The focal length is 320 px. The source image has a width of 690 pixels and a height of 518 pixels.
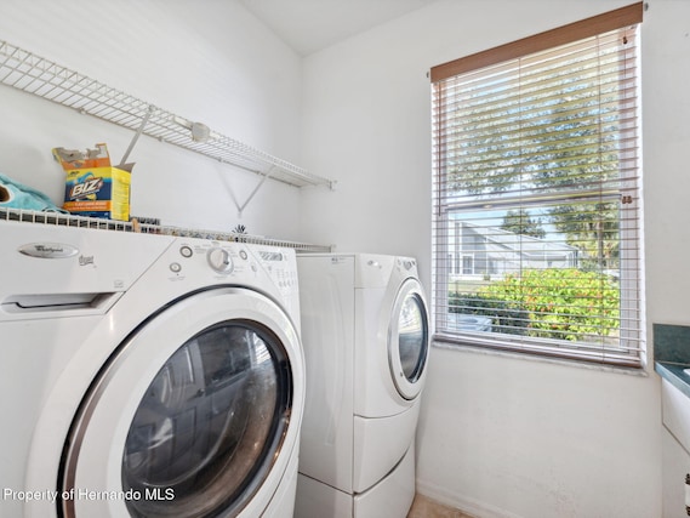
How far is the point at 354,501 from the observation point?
1.20 meters

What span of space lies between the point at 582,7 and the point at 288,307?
1.88m

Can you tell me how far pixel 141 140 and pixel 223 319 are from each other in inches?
44.8

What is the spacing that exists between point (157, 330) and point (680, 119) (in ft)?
6.41

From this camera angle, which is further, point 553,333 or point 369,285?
point 553,333

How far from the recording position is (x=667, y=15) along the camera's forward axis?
131 cm

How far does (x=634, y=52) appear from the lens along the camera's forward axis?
1.38 metres

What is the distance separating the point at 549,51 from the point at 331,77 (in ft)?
4.23

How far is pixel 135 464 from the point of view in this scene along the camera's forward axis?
613mm

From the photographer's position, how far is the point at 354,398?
121 cm

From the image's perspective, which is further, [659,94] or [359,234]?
[359,234]

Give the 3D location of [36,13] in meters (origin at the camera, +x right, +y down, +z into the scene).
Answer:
(-1.06, -0.84, 1.07)

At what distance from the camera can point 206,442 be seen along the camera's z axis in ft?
2.51

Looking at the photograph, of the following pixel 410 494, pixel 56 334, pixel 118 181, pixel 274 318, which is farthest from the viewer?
pixel 410 494

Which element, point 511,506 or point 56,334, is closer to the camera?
point 56,334

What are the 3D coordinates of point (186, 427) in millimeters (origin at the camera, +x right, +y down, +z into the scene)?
(-359, 381, 711)

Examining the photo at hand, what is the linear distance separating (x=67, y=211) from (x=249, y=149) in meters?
0.76

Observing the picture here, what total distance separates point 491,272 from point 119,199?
65.5 inches

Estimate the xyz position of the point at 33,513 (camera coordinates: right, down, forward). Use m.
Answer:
(-0.46, 0.37, 0.46)

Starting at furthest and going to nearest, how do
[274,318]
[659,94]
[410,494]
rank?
1. [410,494]
2. [659,94]
3. [274,318]

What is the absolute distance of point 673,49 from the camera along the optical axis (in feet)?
4.26

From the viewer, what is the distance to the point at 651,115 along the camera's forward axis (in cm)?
132

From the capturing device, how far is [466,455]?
1.64 m
